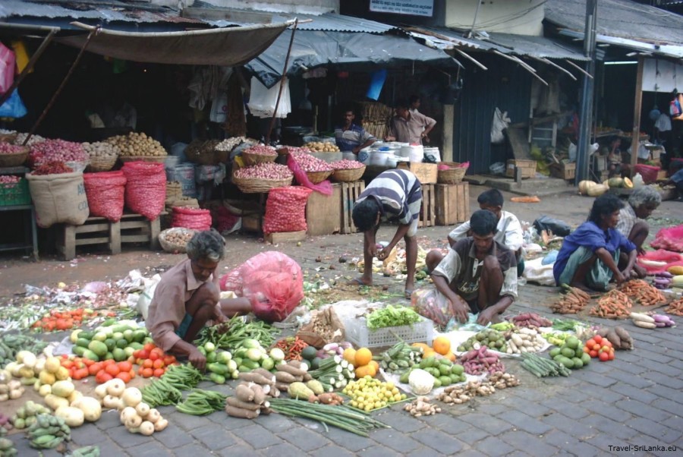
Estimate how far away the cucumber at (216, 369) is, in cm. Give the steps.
Edges: (206, 365), (228, 371)
True size ≈ 15.5 cm
Size in the image = sqrt((228 - 206)^2 + (371 - 365)^2) = 23 px
Focal length ≈ 710 px
Distance = focal length * true size / size in the image = 710 * 15.5 / 23 = 478.5 cm
